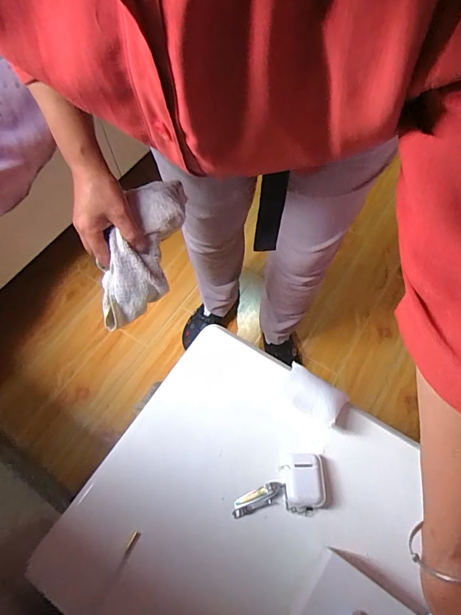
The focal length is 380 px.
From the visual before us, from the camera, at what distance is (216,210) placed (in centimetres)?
69.1

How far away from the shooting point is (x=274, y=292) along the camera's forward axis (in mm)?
856

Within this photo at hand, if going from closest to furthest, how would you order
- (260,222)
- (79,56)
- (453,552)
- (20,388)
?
(79,56) → (453,552) → (260,222) → (20,388)

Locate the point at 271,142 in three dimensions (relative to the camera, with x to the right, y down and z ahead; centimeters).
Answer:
(2.5, -10.2, 23.9)

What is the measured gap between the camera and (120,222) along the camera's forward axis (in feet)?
1.52

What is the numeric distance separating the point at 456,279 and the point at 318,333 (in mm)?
871

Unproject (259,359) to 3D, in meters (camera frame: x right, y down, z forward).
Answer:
(0.041, 0.073, 0.545)

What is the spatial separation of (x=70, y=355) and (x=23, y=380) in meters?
0.15

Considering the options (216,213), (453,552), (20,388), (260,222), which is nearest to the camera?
(453,552)

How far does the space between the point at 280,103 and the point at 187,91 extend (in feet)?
0.16

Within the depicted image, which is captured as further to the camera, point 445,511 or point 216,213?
point 216,213

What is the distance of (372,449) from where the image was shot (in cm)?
48.3

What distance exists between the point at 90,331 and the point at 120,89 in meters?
0.99

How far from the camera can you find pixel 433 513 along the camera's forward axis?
0.30 meters

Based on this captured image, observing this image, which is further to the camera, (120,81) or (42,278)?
(42,278)

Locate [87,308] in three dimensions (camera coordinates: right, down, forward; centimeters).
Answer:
(-43.8, 0.4, 117.4)

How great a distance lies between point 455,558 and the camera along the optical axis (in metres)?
0.29

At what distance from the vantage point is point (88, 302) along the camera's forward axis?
1.18m

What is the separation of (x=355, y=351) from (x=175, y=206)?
743 mm

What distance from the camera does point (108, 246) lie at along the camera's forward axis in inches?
19.09

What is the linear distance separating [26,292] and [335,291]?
0.92 meters

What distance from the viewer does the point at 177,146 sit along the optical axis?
0.25m

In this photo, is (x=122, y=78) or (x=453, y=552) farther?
(x=453, y=552)
